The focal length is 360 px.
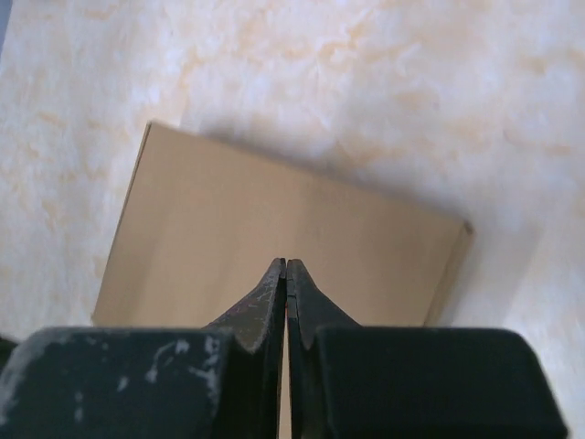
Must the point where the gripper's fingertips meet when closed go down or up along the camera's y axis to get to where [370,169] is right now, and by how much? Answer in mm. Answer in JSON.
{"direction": "up", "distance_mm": 61}

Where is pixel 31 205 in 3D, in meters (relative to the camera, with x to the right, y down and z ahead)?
(-0.350, -0.023, 0.475)

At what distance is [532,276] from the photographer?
0.746ft

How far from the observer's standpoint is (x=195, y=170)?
0.272 metres

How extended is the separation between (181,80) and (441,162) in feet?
0.866

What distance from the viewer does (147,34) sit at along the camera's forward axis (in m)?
0.383

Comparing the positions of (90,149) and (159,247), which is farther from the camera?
(90,149)

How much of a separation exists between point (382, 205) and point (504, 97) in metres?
0.114

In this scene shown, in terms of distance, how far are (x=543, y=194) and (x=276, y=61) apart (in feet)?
0.754

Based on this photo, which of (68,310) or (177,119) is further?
(68,310)

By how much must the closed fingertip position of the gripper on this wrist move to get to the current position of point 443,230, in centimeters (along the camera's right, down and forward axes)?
(8.4, -1.6, 4.1)

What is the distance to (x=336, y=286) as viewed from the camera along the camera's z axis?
22.8cm

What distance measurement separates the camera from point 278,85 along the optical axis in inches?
12.26

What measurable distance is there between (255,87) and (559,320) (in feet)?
0.949

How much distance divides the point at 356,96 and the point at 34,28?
1.560 feet

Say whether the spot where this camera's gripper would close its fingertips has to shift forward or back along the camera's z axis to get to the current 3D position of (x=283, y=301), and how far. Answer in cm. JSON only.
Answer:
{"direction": "back", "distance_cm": 4.5}

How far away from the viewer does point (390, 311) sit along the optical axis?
0.701 ft

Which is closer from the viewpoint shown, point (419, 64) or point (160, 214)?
point (419, 64)

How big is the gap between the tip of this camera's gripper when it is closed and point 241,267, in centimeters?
11.3

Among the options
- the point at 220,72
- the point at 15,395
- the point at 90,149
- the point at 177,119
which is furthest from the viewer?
the point at 90,149

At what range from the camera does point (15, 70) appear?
498 millimetres

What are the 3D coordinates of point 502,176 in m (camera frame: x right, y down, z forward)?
(0.139, -0.030, 0.236)

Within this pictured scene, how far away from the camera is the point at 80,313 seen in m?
0.426

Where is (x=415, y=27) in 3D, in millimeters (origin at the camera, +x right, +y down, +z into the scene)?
(91, -143, 261)

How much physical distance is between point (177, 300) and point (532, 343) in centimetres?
24.7

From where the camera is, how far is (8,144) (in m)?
0.502

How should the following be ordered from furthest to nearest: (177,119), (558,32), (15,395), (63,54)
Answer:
1. (63,54)
2. (177,119)
3. (558,32)
4. (15,395)
